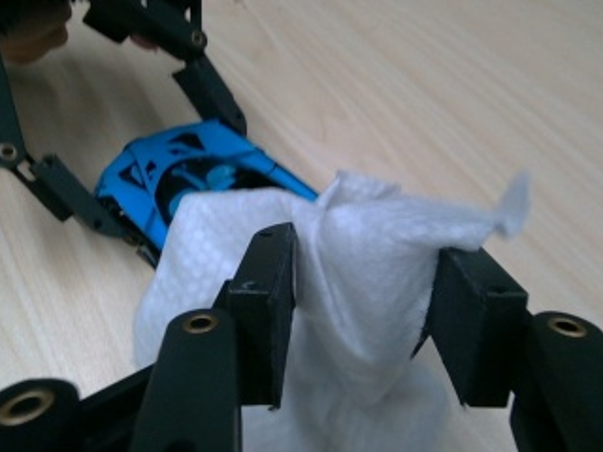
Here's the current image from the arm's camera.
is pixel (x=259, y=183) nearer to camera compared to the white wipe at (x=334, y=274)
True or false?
false
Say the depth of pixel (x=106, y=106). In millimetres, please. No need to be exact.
224 mm
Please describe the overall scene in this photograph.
Two black gripper jaws in the foreground hold a crumpled white cloth or wipe above a light wood-grain surface. Behind it is a blue and black mechanical device with jointed black arms. Part of a person's hand appears to be visible in the upper left corner.
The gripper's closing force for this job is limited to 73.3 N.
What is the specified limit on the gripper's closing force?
The closing force is limited to 73.3 N.
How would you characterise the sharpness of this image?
The image is somewhat soft and blurry overall.
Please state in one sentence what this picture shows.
The picture shows a black gripper grasping a white, textured wipe or cloth, with a blue and black mechanical device behind it on a pale wood-grain surface.
